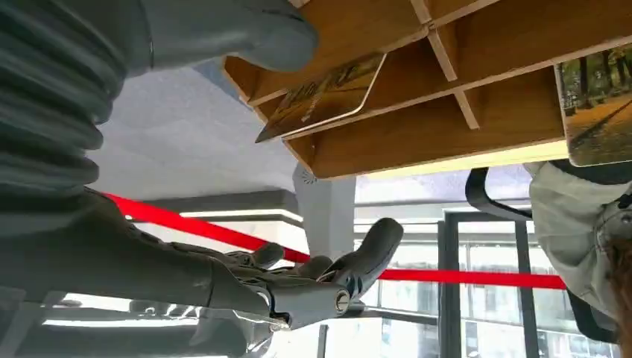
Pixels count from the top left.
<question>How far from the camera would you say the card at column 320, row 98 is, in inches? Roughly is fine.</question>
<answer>Approximately 5 inches.</answer>
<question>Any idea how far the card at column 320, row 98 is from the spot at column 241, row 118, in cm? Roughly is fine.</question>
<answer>Approximately 209 centimetres.</answer>
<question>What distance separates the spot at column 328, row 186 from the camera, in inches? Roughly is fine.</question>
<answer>Approximately 49 inches.</answer>
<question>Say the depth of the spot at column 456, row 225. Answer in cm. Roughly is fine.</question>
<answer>Approximately 314 centimetres.</answer>
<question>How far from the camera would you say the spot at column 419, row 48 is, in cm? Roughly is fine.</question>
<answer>Approximately 14 centimetres.</answer>
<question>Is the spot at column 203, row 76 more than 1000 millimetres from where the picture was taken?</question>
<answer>Yes.</answer>
